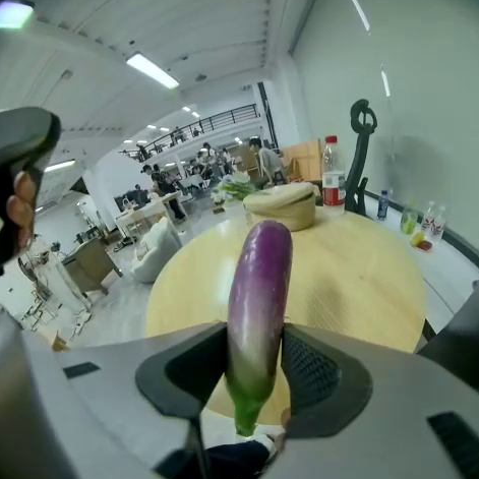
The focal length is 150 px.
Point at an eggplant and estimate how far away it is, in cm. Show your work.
Pixel: (261, 278)
Endpoints: (228, 324), (281, 331)
Size in the image = sqrt((281 - 228)^2 + (331 - 324)^2) = 53 px
Real size ≈ 3.6 cm
Distance = focal length * real size / size in the image = 150 * 3.6 / 53 = 10.2 cm
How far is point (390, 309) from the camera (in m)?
0.166
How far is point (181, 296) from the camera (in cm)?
27.6
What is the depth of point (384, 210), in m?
0.856
